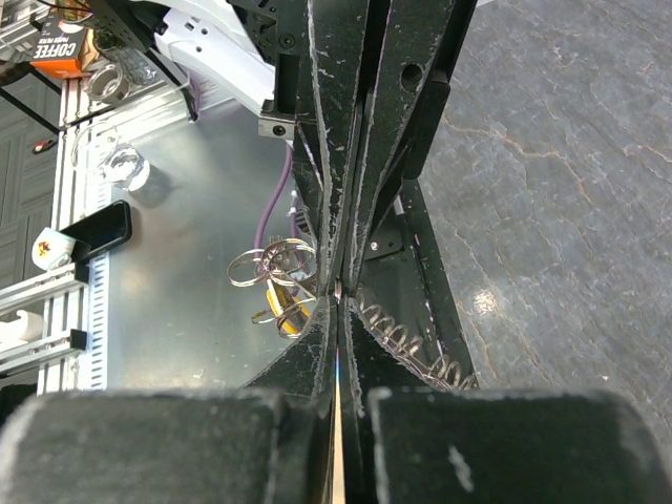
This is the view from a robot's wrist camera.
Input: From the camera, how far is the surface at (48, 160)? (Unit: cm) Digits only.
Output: 215.5
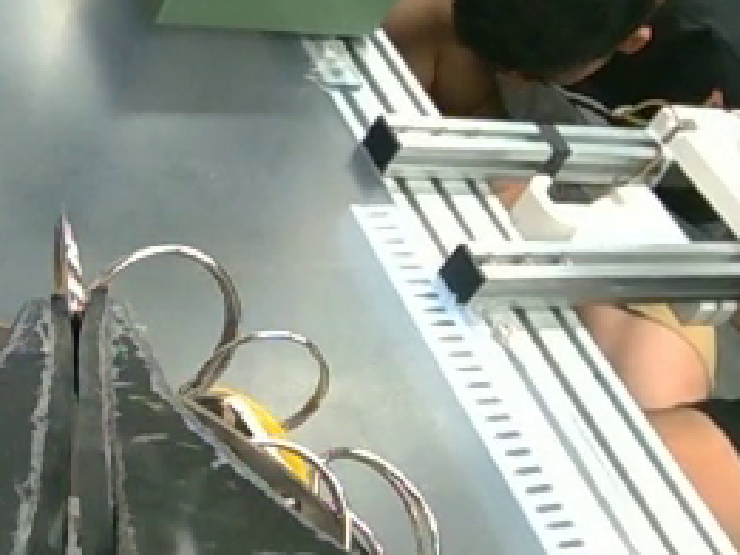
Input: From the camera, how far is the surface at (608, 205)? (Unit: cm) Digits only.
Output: 90.6
